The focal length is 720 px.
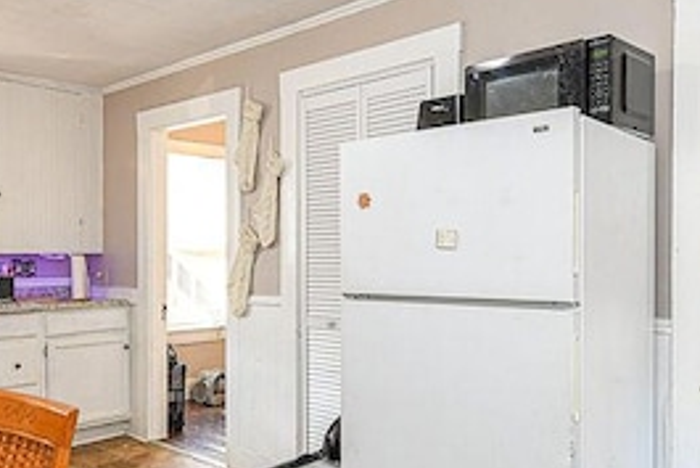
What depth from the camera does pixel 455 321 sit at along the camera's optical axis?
2.23 m

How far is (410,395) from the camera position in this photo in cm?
231

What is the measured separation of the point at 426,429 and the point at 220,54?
2.83m

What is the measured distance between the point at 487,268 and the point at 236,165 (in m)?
2.26

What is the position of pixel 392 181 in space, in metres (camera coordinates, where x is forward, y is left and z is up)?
(2.41, -0.13, 0.17)

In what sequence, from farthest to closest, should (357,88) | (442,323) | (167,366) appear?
(167,366) > (357,88) > (442,323)

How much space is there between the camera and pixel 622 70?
7.69 feet

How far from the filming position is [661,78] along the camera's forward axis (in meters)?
2.63

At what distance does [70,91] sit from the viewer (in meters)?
5.01

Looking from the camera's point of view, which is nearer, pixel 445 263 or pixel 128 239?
pixel 445 263

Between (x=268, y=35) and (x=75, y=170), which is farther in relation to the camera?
(x=75, y=170)

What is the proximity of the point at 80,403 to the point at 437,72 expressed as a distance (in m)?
3.11

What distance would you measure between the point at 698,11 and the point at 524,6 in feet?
2.19

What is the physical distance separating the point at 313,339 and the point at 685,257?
1800mm

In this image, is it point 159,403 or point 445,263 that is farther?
point 159,403

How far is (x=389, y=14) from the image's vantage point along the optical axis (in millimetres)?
3468

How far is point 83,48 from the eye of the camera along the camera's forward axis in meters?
4.16

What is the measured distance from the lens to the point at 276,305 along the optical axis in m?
3.87

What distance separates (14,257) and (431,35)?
3.37 m

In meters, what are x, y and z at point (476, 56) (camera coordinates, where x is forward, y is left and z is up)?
(3.15, -0.52, 0.74)

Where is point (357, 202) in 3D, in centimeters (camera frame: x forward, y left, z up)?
(251, -1, 10)

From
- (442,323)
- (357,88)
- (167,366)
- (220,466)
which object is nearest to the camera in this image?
(442,323)

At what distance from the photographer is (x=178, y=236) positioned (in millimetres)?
6283
